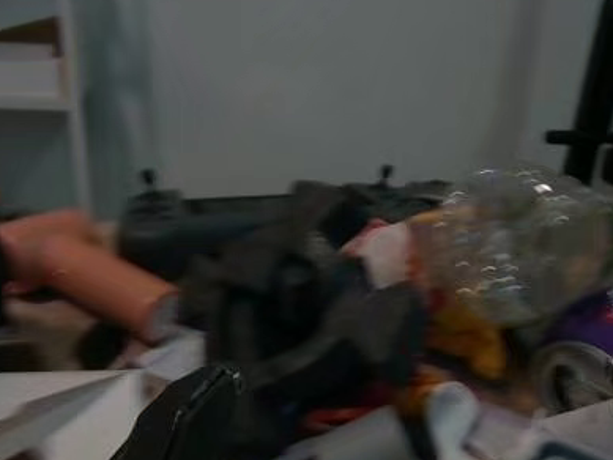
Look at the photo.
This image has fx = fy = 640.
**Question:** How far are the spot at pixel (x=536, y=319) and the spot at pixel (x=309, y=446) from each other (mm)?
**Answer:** 116 millimetres

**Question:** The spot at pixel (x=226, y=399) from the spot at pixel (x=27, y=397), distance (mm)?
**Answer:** 136 millimetres

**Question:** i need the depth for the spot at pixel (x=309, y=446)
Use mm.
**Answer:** 255 millimetres

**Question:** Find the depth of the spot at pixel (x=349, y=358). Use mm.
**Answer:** 243 millimetres

